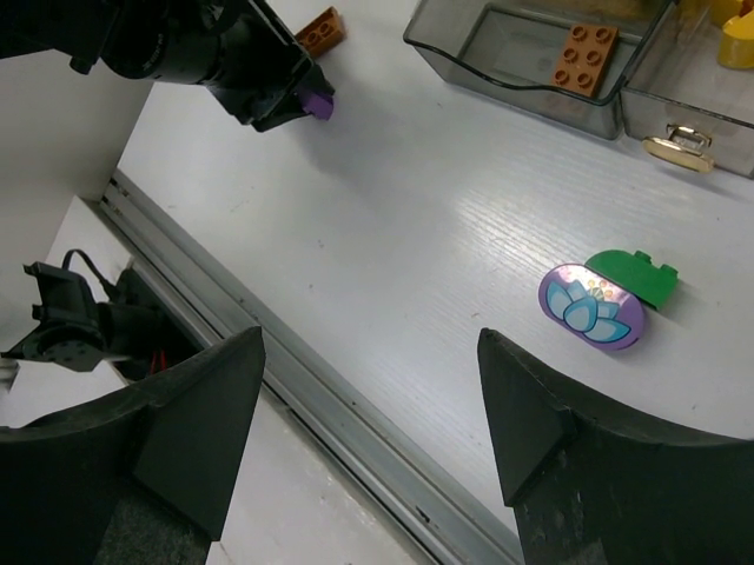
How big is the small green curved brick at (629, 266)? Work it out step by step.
Physical span ≈ 4.3 cm
Edge pixels: (604, 250), (671, 293)
Span in the image = √((671 − 604)² + (293 − 250)²) = 80 px
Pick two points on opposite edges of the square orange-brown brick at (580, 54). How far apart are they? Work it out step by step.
Physical span ≈ 3.3 cm
Edge pixels: (563, 48), (607, 65)
Span in the image = √((607 − 563)² + (65 − 48)²) = 47 px
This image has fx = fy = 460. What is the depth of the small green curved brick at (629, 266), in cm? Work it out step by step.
Depth = focal length × physical span ÷ span in the image = 460 × 4.3 ÷ 80 = 24.7 cm
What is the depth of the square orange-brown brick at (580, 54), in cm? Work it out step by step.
Depth = focal length × physical span ÷ span in the image = 460 × 3.3 ÷ 47 = 32.3 cm
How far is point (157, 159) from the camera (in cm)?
58.9
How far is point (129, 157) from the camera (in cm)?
62.8
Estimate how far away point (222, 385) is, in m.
0.113
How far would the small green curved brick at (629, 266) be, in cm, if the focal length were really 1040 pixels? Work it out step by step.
Depth = focal length × physical span ÷ span in the image = 1040 × 4.3 ÷ 80 = 55.9 cm
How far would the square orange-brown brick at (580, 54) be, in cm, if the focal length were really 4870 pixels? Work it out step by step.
Depth = focal length × physical span ÷ span in the image = 4870 × 3.3 ÷ 47 = 341.9 cm
